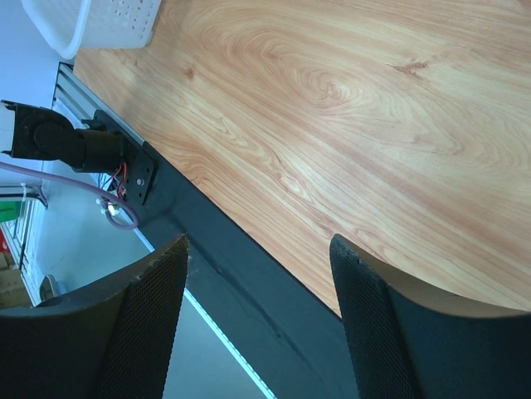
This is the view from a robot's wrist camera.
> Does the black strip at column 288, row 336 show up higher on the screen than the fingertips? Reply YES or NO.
NO
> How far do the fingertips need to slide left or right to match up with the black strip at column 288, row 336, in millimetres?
Right: 27 millimetres
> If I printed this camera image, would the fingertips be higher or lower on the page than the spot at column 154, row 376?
Higher
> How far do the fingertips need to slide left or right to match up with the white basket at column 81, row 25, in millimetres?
Left: 194 millimetres
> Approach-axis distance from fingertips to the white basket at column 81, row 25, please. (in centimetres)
Around 28.4 centimetres
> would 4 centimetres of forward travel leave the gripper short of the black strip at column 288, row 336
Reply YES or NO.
NO
